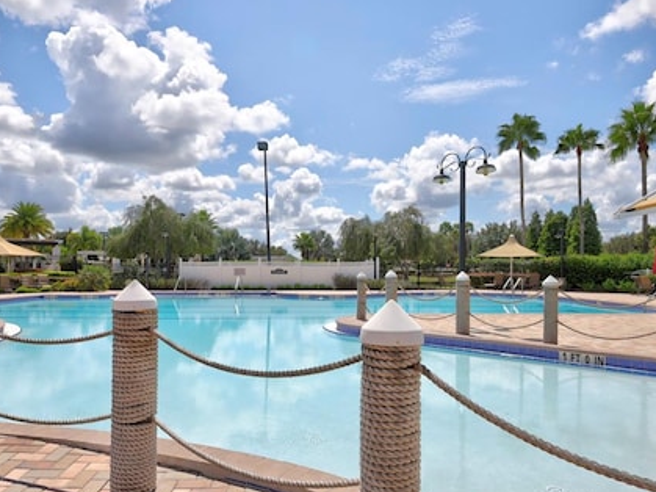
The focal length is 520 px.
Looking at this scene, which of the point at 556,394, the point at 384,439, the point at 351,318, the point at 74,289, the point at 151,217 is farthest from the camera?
the point at 151,217

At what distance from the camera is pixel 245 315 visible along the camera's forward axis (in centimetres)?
1634

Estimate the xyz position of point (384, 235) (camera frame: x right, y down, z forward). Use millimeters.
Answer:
(3795, -626, 35256)

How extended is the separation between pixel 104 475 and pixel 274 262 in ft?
84.7

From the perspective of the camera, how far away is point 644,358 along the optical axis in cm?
756

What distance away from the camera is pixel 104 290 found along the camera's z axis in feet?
79.9

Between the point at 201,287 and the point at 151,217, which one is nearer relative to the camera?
the point at 201,287

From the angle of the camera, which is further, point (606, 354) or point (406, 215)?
point (406, 215)

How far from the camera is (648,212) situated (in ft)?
30.6

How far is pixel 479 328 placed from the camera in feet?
36.5

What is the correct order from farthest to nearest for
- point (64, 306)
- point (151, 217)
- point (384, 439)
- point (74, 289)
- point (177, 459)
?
1. point (151, 217)
2. point (74, 289)
3. point (64, 306)
4. point (177, 459)
5. point (384, 439)

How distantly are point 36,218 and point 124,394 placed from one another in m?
63.6

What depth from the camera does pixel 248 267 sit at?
27296 millimetres

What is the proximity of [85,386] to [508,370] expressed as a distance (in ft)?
20.7

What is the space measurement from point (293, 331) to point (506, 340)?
18.1 feet

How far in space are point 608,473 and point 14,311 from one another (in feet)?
63.5

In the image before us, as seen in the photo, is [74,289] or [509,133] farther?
[509,133]

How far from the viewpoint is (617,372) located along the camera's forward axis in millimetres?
7621

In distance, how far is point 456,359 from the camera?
29.0 feet

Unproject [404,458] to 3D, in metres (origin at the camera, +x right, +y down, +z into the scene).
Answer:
(0.28, 0.79, 1.90)

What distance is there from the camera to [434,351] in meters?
9.46

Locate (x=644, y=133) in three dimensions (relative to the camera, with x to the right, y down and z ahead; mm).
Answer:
(17547, -6153, 29464)

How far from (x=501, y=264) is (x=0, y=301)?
26731 millimetres
